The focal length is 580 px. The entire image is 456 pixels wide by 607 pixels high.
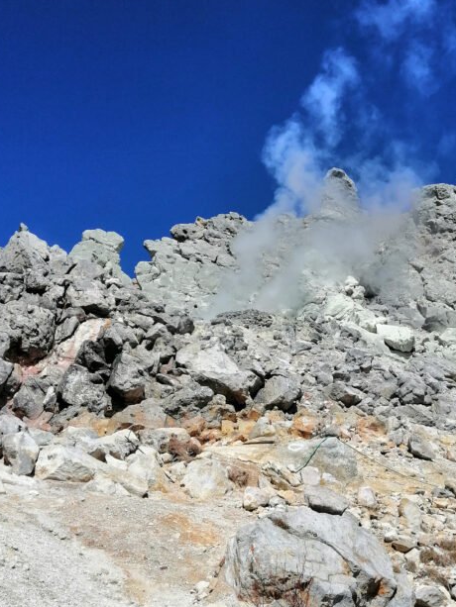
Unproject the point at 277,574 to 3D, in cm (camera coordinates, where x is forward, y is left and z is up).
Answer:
(951, -83, -453)

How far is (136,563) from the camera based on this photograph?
36.4 ft

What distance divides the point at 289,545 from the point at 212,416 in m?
11.3

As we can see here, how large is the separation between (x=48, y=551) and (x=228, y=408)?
11723 mm

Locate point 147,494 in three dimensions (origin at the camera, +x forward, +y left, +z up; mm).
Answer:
(14672, 2011, -4834)

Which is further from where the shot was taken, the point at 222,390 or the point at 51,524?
the point at 222,390

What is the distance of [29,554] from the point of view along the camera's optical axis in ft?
33.5

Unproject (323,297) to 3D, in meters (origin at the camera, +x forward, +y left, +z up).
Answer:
(41.15, -6.95, 0.41)

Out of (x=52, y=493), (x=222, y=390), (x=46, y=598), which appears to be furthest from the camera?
(x=222, y=390)

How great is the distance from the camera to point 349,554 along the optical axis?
10258 millimetres

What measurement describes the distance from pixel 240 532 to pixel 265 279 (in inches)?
1441

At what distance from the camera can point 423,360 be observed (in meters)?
31.0

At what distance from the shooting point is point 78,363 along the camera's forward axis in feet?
78.3

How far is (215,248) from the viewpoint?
5252 centimetres

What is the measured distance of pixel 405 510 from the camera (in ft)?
47.8

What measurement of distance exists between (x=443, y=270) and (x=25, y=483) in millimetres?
35446

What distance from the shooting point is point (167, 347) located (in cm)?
2503

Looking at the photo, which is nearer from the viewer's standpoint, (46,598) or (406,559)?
(46,598)

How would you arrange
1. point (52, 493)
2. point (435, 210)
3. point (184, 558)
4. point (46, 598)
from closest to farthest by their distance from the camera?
1. point (46, 598)
2. point (184, 558)
3. point (52, 493)
4. point (435, 210)

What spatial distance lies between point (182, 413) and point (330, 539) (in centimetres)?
1143

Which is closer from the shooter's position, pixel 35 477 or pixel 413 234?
pixel 35 477

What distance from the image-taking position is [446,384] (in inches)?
1120

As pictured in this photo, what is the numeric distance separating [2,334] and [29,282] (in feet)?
11.8
